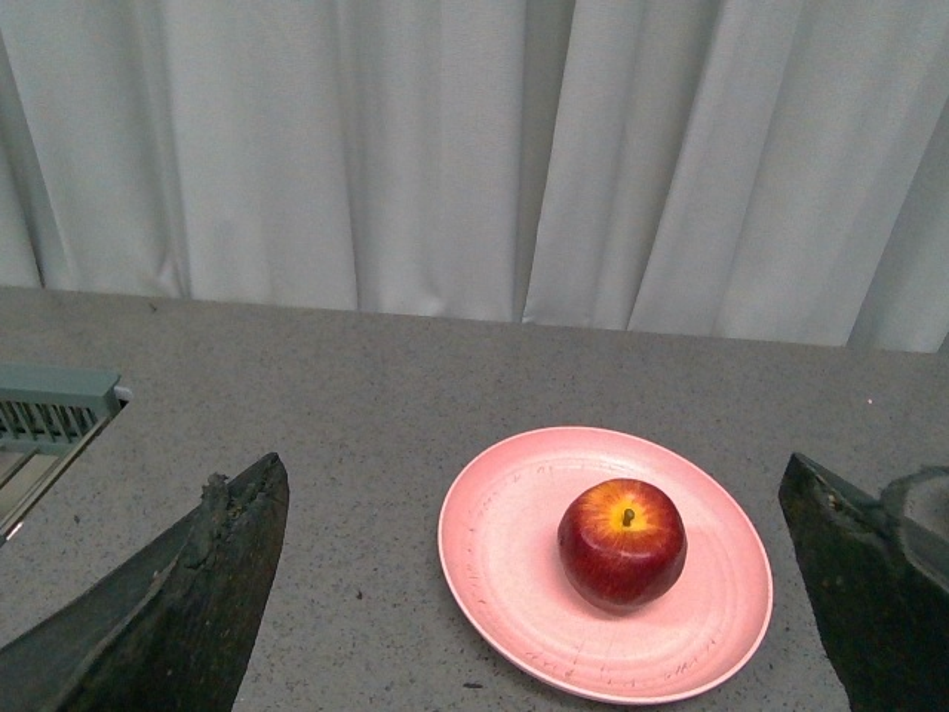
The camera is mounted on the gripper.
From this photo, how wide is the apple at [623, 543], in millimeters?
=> 77 mm, roughly.
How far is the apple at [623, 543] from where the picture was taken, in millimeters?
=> The depth is 354 mm.
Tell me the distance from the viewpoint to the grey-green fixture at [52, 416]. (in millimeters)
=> It's about 582 mm away.
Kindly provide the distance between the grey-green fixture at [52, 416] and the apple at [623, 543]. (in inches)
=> They're about 22.0 in apart.
